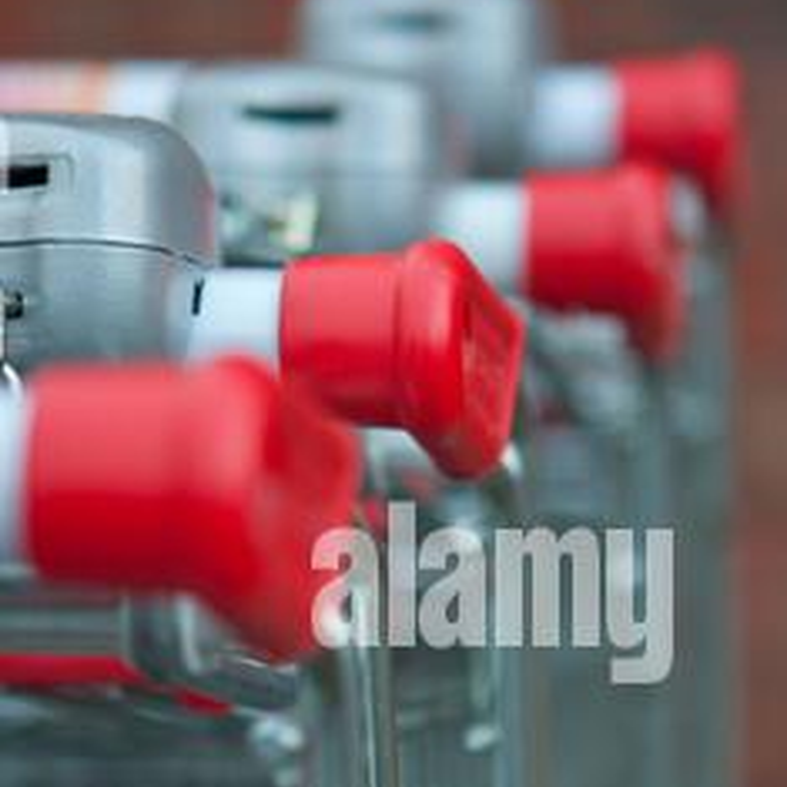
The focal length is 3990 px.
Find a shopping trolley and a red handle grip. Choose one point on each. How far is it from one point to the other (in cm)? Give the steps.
Shopping trolley: at (681, 443), depth ≈ 153.3 cm
Red handle grip: at (189, 490), depth ≈ 77.3 cm
Offset in the image plane ≈ 13.9 cm
Depth offset = 153.3 - 77.3 = 76.0 cm
Total distance = sqrt(offset in the image plane^2 + depth offset^2) = sqrt(13.9^2 + 76.0^2) = 77.3 cm
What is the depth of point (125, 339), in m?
0.93
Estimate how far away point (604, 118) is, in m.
1.42
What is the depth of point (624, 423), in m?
1.38
